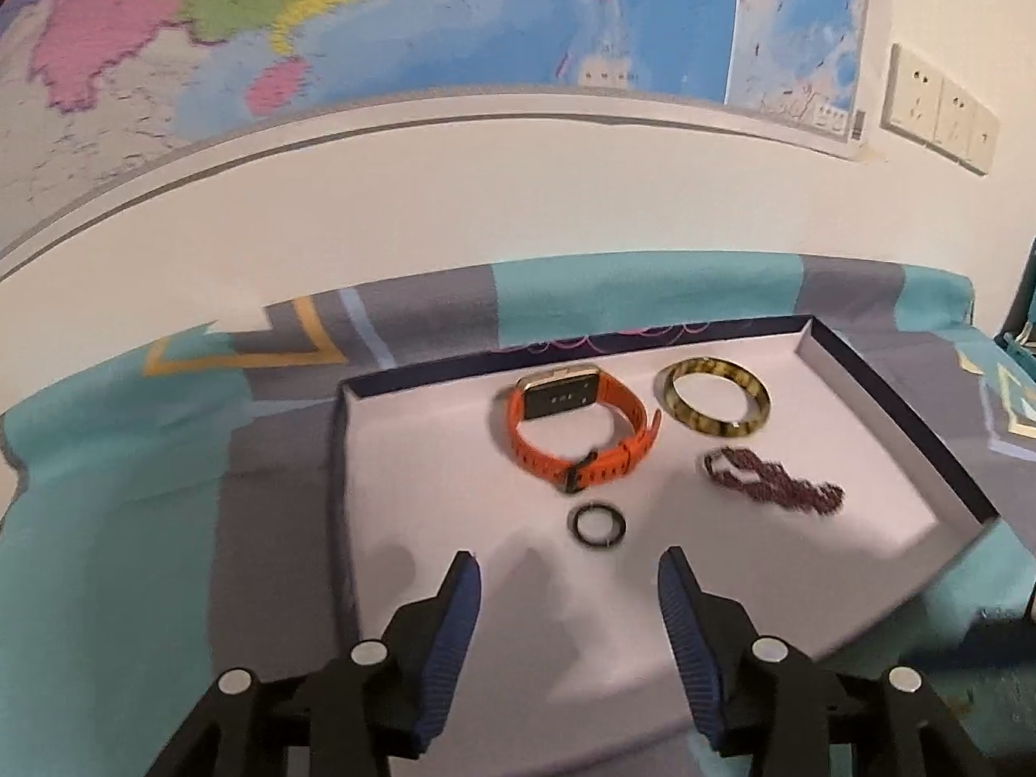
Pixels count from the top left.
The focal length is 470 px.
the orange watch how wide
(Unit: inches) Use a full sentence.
A gripper closing on the orange watch needs an opening of about 2.6 inches.

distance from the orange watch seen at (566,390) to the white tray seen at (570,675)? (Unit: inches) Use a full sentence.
The 3D distance between the orange watch seen at (566,390) and the white tray seen at (570,675) comes to 5.3 inches.

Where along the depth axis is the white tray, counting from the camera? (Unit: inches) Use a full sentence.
The camera sees the white tray at a depth of 5.9 inches.

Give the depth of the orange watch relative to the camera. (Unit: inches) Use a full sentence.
Seen from the camera, the orange watch lies at a depth of 9.2 inches.

